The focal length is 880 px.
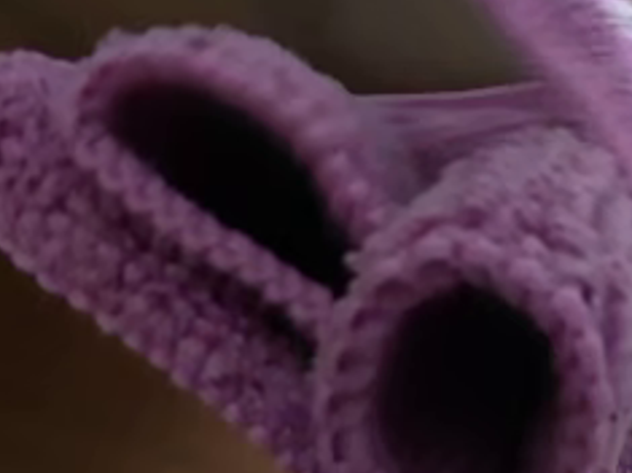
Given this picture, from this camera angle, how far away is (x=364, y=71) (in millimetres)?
164

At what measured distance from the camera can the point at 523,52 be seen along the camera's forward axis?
0.185 meters

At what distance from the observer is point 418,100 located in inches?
6.74

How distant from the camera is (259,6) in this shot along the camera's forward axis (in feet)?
0.496

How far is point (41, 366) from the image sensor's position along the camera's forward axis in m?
0.132
